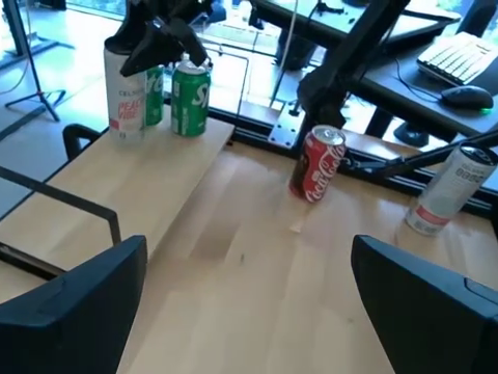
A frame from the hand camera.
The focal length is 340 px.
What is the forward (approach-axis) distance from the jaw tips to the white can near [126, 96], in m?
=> 0.415 meters
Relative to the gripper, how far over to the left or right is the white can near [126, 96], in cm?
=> left: 14.2 centimeters
